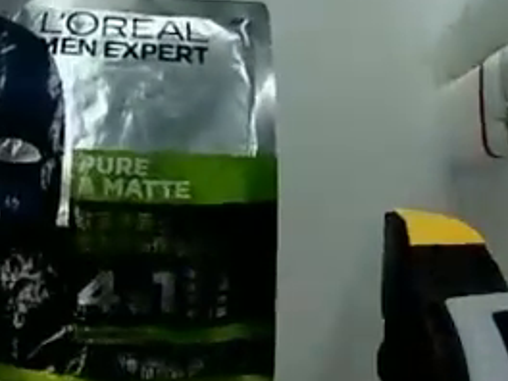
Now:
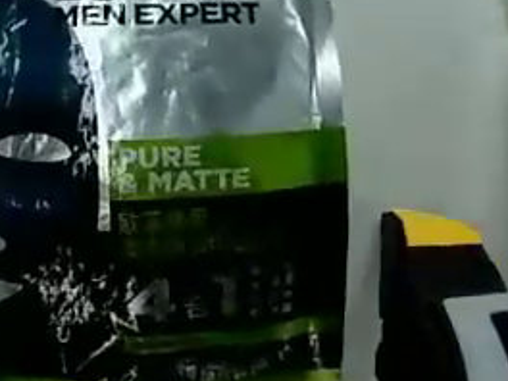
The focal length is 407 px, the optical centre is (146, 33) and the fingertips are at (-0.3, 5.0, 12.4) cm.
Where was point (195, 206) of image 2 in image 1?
[142, 211]
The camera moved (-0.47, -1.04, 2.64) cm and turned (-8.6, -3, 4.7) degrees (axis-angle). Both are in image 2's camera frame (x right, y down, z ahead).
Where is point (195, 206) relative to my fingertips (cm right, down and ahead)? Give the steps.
Same point in image 1: (142, 211)
Lens distortion: significant, but it mostly cancels in the depth
Without the rotation = (142, 211) rotated by (8.6, 3, -4.7) degrees = (174, 141)
Shift in y = 141 - 206 = -65 px
Pixels from centre = 141 - 33 = 108 px
Depth = (focal length * move down - pixels from centre * move ahead) / shift = (407 * (-1.04) - 108 * 2.64) / (-65) = (-423.28 - 285.12) / (-65) = -708.4 / (-65) = 10.9 cm
Right of the camera: about 1.4 cm
Down from the camera: about 5.0 cm
From the fingertips = (right, down, depth) - fingertips = (1.4, 5.0, 10.9) - (-0.3, 5.0, 12.4) = (1.7, 0.0, -1.5) cm
Between the fingers? yes
